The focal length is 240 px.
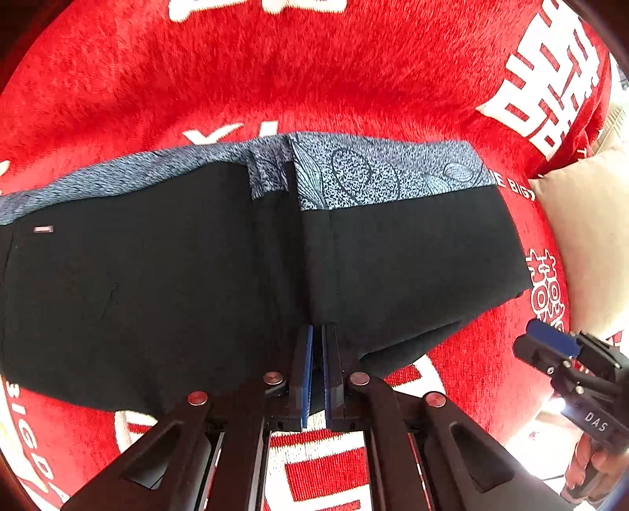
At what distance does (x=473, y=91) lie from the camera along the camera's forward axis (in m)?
0.19

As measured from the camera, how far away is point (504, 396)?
18.3 centimetres

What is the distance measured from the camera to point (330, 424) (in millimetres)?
67

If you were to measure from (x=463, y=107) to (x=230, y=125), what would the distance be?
0.952 feet

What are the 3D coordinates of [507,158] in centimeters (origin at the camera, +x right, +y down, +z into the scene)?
(35.4, -20.4, 31.2)

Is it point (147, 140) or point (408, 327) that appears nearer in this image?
point (408, 327)

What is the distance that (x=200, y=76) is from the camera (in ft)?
0.49

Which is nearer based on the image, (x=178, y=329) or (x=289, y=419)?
(x=289, y=419)

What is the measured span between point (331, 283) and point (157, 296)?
11.3 cm

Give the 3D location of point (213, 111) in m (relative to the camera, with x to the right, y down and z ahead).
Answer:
(-0.107, -0.162, 0.195)

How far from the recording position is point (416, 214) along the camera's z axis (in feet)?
0.54

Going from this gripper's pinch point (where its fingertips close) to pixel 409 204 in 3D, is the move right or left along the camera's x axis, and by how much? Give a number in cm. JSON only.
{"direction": "right", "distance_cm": 6.8}

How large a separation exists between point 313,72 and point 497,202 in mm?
220

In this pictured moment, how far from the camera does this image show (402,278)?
0.483ft

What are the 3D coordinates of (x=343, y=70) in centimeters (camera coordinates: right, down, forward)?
(2.5, -19.1, 17.7)

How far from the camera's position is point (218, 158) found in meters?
0.17

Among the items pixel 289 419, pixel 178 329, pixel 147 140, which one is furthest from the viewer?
pixel 147 140

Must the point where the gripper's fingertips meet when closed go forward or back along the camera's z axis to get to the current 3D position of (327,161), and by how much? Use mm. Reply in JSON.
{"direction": "forward", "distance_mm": 29}

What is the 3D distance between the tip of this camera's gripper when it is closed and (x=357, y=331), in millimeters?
24

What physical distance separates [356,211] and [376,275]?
0.04 meters

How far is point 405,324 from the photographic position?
13.9 centimetres

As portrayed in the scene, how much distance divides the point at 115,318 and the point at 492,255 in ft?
0.96

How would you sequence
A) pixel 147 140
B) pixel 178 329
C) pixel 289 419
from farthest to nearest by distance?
pixel 147 140 → pixel 178 329 → pixel 289 419

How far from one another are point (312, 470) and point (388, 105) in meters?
0.36

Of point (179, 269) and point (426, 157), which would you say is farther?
point (426, 157)

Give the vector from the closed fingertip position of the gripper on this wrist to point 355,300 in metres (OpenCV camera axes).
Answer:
(0.022, -0.016, 0.008)

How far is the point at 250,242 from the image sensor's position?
0.506ft
